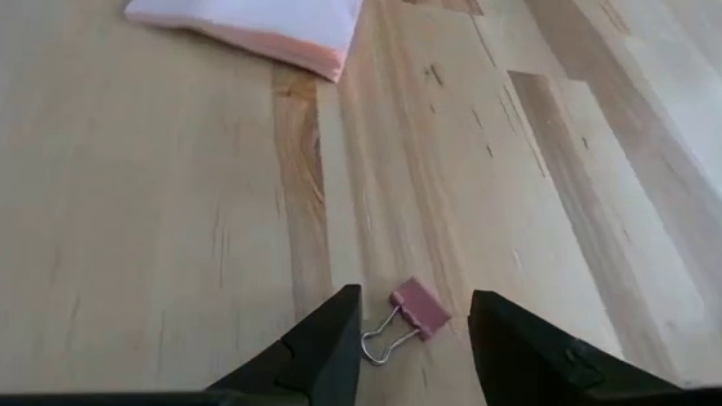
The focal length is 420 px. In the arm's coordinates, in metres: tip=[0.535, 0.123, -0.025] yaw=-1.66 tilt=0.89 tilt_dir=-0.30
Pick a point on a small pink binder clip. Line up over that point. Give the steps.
Small pink binder clip: at (406, 317)
Spot straight below the gripper: (401, 323)
Offset right in the picture ≈ 0.002 m
Offset up in the picture ≈ 0.002 m
Picture right, in the arm's axes = (cos(yaw), sin(yaw)) = (cos(-1.66), sin(-1.66)) = (-0.089, -0.996)
Picture up, in the arm's axes = (-sin(yaw), cos(yaw)) = (0.996, -0.089)
Move = offset right × picture right + offset up × picture up = 0.002 × (-0.089, -0.996) + 0.002 × (0.996, -0.089) = (0.002, -0.002) m
New position = tip + move = (0.535, 0.123) + (0.002, -0.002) = (0.537, 0.121) m
Distance to move = √(0.002² + (-0.002)²) = 0.003 m
Lined up before moving (within 0.02 m)? 0.003 < 0.02, so yes
